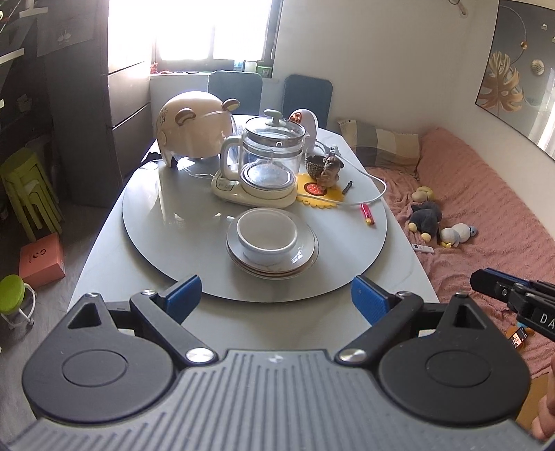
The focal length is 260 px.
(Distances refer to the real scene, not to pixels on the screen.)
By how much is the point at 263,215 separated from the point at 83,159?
1.572 m

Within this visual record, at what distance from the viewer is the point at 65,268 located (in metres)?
1.272

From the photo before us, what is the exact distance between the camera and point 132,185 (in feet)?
2.332

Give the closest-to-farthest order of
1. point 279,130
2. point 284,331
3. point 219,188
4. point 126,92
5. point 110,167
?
1. point 284,331
2. point 279,130
3. point 219,188
4. point 126,92
5. point 110,167

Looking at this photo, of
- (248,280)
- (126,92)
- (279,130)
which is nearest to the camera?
(248,280)

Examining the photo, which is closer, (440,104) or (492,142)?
(492,142)

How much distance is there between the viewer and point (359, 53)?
5.163ft

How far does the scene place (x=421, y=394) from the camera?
0.042 meters

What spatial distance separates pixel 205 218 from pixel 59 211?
4.770ft

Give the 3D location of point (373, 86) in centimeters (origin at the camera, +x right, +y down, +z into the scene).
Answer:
(74.9, -102.9, 172.9)

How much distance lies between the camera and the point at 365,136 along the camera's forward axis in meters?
1.830

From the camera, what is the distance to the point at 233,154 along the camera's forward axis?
71.0cm

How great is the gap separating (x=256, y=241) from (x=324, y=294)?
0.188 metres

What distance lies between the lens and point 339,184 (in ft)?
2.829

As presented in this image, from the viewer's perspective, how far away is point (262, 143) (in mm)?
590

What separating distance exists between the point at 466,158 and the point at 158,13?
8.254 feet

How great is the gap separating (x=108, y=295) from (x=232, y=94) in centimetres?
146.0

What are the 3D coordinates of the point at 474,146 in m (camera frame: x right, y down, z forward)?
(1.550, -0.579, 1.558)

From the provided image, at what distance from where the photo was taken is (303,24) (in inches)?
56.97

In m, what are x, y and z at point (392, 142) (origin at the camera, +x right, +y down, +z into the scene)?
(0.909, -0.611, 1.857)

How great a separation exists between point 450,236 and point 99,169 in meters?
2.264

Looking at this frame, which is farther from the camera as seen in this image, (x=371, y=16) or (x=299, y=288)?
(x=371, y=16)

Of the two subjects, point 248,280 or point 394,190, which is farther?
point 394,190
